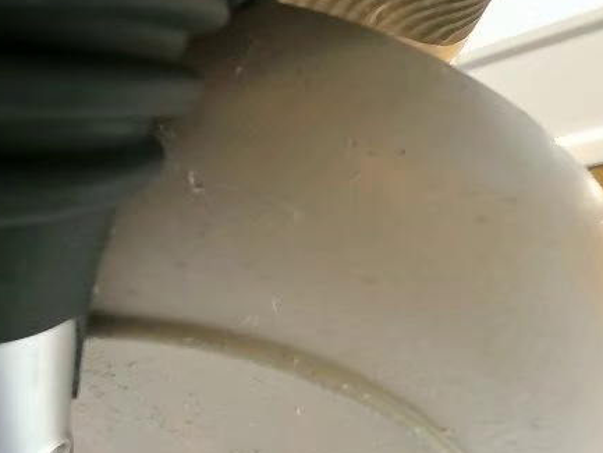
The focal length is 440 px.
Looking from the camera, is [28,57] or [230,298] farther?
[230,298]

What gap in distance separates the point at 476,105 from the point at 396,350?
0.05m

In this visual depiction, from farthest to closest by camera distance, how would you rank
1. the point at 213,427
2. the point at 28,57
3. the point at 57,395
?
the point at 213,427, the point at 57,395, the point at 28,57

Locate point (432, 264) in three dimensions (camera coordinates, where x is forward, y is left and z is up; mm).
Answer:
(85, -25, -7)

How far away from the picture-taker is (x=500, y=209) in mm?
84

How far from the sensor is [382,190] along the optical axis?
0.08 meters

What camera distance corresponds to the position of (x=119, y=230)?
0.268ft

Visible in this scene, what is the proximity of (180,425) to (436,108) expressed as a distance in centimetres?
10.1

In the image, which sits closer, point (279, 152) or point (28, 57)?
point (28, 57)

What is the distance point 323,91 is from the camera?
8.1 centimetres

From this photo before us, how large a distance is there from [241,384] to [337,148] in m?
0.05

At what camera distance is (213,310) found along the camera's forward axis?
0.09 meters

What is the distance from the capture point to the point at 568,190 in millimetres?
89

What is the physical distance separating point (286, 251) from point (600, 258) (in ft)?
0.20

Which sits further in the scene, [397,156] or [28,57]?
[397,156]

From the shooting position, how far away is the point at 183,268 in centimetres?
8.3

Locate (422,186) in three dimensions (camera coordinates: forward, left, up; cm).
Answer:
(8.3, -2.2, 0.7)

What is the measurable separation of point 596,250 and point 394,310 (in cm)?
4.1

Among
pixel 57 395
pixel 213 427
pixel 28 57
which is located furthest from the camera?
pixel 213 427

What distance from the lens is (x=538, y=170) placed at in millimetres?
87

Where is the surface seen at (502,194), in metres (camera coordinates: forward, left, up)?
(0.085, -0.037, 0.006)

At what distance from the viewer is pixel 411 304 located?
0.09m
